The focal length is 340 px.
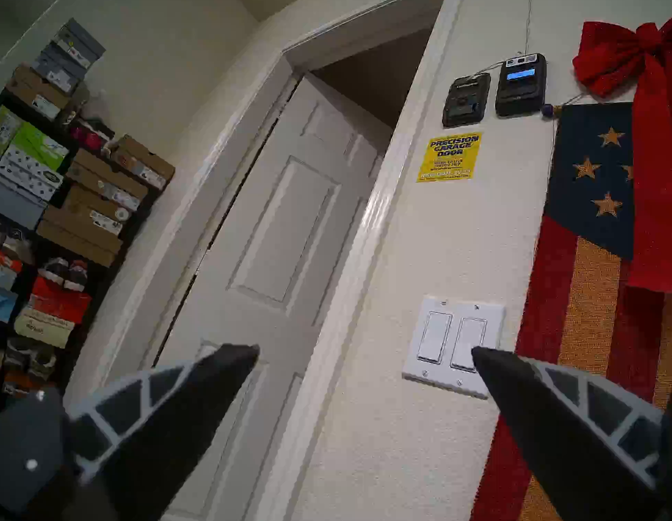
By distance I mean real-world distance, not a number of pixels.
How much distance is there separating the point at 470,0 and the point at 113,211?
137.2cm

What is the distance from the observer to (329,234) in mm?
1394

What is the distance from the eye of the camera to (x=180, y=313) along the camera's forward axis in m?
1.117

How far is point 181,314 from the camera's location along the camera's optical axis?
3.672 feet

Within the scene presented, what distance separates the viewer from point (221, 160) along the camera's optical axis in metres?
1.244

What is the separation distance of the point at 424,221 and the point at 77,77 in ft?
4.664

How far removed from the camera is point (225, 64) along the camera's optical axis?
1836 millimetres

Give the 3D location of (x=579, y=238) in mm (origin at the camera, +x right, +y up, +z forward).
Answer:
(292, 28, 365)

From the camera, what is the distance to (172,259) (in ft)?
3.698

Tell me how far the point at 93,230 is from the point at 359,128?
117.2 cm

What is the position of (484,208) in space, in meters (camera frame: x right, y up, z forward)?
(0.217, 0.077, 0.473)

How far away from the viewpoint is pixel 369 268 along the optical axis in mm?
536

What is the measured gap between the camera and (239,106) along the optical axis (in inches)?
52.76

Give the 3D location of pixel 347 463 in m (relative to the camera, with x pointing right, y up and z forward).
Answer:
(0.012, -0.264, 0.417)

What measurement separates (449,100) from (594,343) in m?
0.490

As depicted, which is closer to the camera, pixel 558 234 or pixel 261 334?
pixel 558 234

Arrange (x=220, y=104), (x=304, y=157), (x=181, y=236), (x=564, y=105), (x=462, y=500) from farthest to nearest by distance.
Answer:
(x=220, y=104) > (x=304, y=157) > (x=181, y=236) > (x=564, y=105) > (x=462, y=500)

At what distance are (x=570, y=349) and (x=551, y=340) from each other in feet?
0.072

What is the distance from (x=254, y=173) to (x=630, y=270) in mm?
1219

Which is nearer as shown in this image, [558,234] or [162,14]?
[558,234]

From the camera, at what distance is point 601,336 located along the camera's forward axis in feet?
1.008

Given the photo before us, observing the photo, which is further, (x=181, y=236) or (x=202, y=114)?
(x=202, y=114)

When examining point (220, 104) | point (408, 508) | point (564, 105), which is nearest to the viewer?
point (408, 508)
